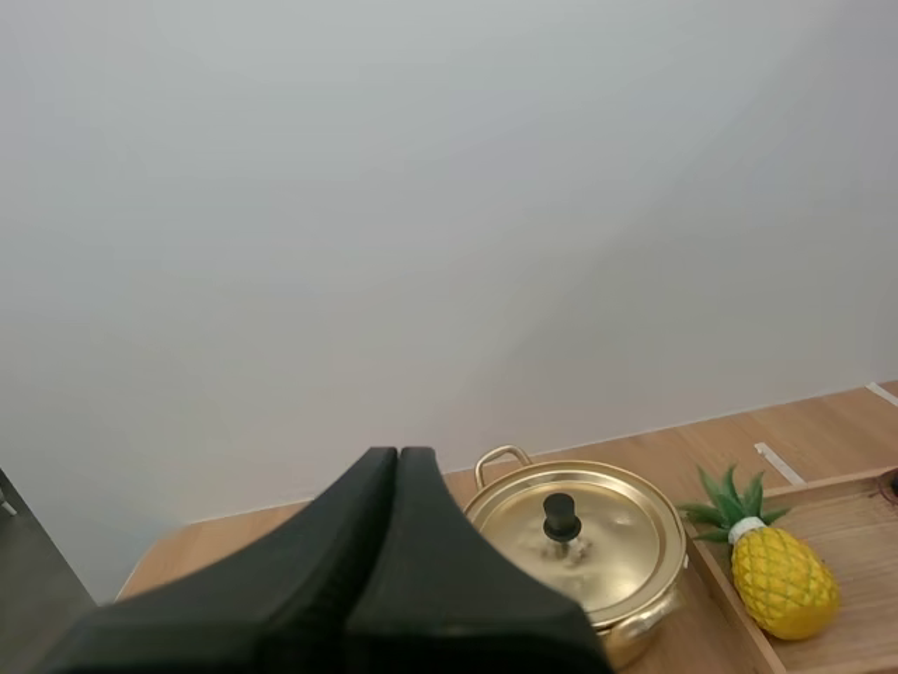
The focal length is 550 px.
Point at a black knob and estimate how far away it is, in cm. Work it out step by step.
Location: (563, 525)
Edge pixels: (562, 493), (562, 542)
Size in the image = 542 - 493 = 49 px
Physical size ≈ 3.5 cm
Distance from the camera = focal length * physical size / size in the image = 550 * 3.5 / 49 = 39.3 cm
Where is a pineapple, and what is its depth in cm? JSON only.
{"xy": [787, 589], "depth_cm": 34.0}
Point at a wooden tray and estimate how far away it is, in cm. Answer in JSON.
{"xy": [843, 516], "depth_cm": 44.5}
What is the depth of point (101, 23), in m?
0.419
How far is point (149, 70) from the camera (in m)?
0.435
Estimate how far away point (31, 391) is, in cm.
53.9
